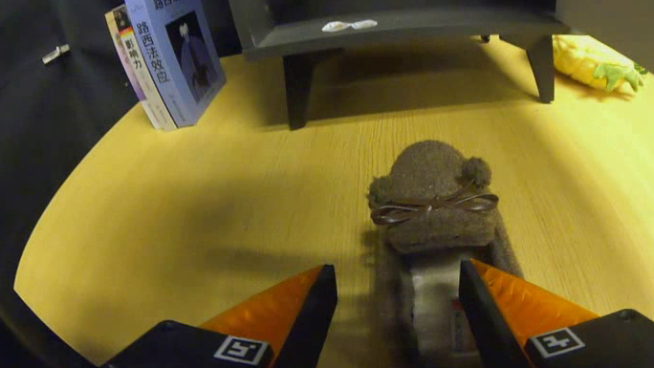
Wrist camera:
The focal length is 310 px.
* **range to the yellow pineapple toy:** 11 inches
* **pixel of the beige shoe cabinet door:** not visible
